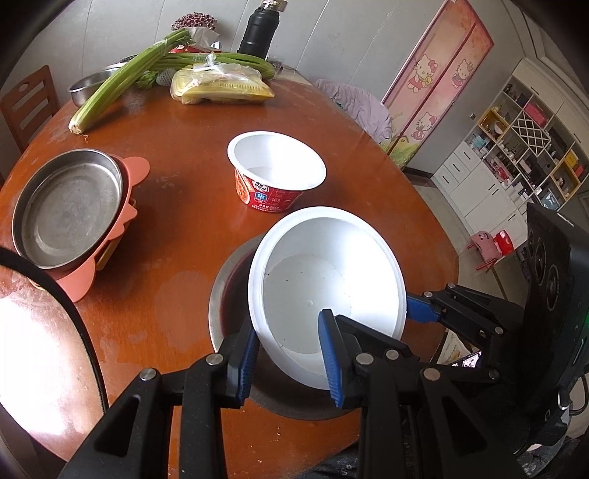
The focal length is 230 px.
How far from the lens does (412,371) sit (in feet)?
0.232

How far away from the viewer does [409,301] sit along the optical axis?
14.2 centimetres

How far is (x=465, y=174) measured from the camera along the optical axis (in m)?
2.143

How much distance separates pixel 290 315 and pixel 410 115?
6.983ft

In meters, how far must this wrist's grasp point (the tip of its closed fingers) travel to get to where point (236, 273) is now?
0.048

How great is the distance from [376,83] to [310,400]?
1.763 metres

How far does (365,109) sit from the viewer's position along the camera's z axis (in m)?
1.127

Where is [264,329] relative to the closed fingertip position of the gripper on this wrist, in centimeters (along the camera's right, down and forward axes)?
(-1.3, -0.1, -2.8)

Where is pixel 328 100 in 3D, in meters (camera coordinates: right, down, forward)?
(0.120, -0.519, 0.606)

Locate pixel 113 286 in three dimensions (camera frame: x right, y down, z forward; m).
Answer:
(-0.154, 0.025, 0.148)

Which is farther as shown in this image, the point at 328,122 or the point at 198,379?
the point at 328,122

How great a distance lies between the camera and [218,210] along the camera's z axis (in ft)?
0.742

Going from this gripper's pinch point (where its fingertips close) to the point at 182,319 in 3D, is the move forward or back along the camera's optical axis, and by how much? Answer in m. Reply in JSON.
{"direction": "forward", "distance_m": 0.029}

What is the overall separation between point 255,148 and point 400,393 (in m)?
0.270

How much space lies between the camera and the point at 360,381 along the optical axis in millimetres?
70

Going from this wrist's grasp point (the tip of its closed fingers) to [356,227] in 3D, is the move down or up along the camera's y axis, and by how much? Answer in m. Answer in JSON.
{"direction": "up", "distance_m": 0.055}

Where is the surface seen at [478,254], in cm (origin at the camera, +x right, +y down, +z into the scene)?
(236.8, -4.3, 215.5)

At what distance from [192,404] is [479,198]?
322.6cm

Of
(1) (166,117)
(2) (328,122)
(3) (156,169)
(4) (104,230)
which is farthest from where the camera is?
(2) (328,122)

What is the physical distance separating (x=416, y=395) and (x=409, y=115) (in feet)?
7.129

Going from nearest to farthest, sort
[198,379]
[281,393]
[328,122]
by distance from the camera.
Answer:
[198,379] → [281,393] → [328,122]

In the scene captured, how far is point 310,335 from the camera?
0.151m

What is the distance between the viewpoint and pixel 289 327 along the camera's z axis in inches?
5.85

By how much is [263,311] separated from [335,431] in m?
0.137

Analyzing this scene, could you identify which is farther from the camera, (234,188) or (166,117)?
(166,117)

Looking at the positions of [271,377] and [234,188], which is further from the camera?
[234,188]

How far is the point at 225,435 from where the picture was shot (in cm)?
12.2
